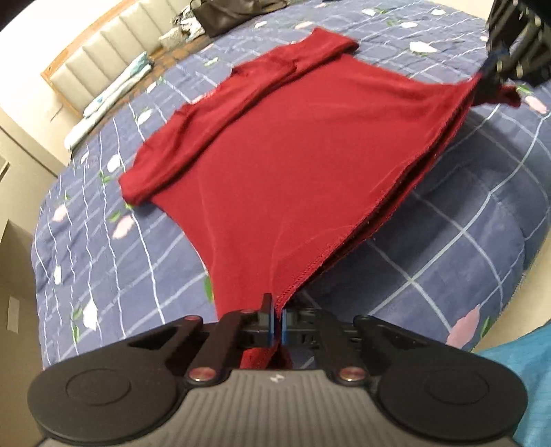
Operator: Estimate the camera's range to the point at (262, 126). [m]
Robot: Approximately 0.315 m
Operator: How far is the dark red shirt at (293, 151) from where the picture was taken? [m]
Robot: Approximately 0.273 m
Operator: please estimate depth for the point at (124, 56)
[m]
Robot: Approximately 1.164 m
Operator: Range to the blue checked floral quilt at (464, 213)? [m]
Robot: Approximately 0.191 m
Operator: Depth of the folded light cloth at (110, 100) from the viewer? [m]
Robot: Approximately 0.984 m
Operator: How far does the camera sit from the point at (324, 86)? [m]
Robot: Approximately 0.324 m
